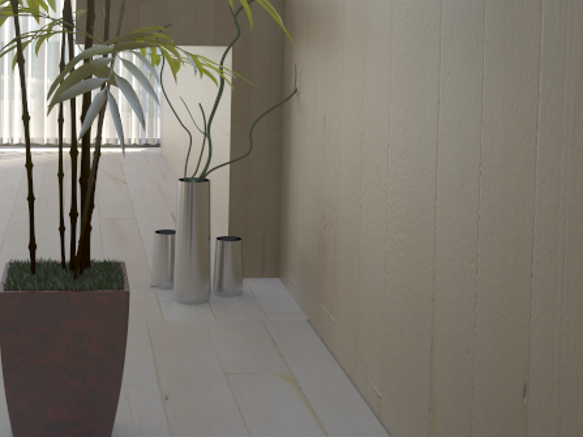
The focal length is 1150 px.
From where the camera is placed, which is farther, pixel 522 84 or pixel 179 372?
pixel 179 372

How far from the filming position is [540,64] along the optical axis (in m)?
1.34

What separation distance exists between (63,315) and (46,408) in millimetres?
154

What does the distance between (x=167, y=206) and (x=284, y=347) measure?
163 cm

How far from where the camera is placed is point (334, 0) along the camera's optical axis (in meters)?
2.36

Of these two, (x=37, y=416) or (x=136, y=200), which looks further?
(x=136, y=200)

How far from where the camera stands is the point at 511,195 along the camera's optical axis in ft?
4.72

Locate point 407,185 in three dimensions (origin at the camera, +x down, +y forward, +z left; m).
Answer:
(-0.05, 1.88, -0.19)

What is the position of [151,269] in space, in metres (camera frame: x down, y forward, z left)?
(0.13, 2.91, 0.35)

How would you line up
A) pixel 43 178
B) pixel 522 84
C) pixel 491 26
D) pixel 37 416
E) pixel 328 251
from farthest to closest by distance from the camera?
pixel 43 178
pixel 328 251
pixel 37 416
pixel 491 26
pixel 522 84

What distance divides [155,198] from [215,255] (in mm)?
1354

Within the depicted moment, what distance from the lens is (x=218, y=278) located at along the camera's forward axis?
2.83m

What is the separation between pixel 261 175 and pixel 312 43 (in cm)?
51

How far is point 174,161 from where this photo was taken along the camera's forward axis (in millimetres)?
4600

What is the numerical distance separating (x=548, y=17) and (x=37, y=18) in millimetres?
1023

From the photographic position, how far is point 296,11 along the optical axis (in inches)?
109

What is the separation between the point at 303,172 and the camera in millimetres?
2711

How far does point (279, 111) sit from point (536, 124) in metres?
1.65

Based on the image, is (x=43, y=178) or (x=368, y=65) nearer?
(x=368, y=65)

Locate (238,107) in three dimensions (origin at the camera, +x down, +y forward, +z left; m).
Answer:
(-0.28, 2.94, 0.14)

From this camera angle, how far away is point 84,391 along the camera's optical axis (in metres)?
1.83

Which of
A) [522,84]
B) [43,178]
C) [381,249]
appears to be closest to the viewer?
[522,84]

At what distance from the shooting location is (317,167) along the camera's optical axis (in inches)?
100
